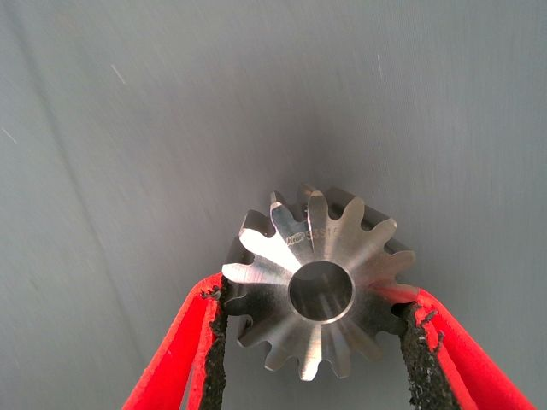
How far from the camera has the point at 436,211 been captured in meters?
0.151

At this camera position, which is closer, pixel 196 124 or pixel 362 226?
pixel 362 226

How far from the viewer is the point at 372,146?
143 mm

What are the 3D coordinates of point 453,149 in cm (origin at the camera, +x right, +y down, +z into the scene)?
(7.6, -2.6, 14.5)

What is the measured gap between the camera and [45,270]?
0.141 meters

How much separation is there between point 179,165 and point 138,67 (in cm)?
4.0

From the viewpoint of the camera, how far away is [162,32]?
0.415ft

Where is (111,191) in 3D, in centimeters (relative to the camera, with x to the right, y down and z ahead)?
(-6.9, -0.7, 13.7)

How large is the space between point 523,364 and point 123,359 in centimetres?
20.1

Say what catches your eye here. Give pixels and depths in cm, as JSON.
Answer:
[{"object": "larger gear", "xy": [318, 286], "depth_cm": 8.2}]

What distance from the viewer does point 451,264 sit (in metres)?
0.157

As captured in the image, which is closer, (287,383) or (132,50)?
(132,50)

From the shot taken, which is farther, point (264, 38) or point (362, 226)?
point (264, 38)

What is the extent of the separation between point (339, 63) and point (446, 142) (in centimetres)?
5.7

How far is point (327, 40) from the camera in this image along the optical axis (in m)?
0.132

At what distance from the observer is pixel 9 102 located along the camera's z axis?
0.415 ft

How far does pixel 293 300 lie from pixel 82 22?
12.7 cm

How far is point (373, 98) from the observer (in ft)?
0.453
